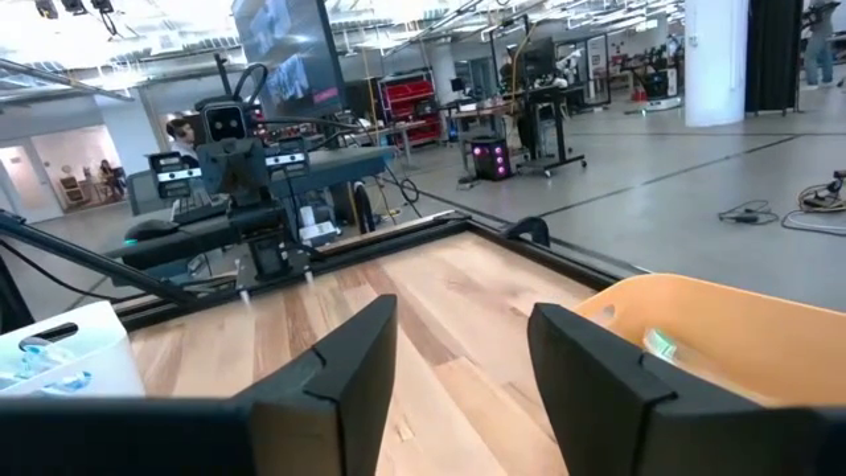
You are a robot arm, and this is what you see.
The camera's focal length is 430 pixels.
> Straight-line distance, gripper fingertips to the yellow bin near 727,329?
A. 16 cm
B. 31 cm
B.
